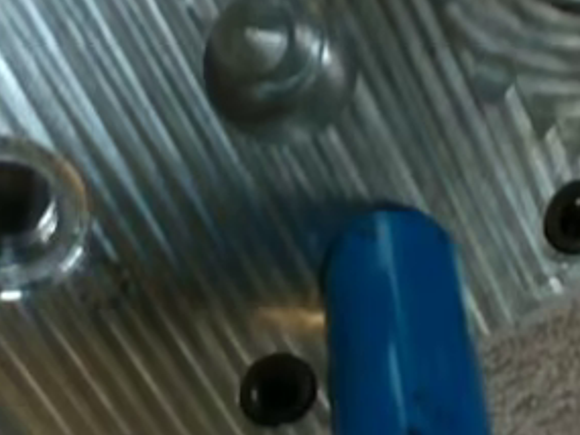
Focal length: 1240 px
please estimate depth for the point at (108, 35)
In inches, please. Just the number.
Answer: 5.6
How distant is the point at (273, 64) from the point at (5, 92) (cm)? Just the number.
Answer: 3.1
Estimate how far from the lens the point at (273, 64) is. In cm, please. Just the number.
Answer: 14.8
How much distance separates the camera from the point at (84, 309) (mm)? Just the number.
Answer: 152
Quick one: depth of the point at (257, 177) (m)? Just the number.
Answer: 0.152
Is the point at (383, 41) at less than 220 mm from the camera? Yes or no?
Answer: Yes
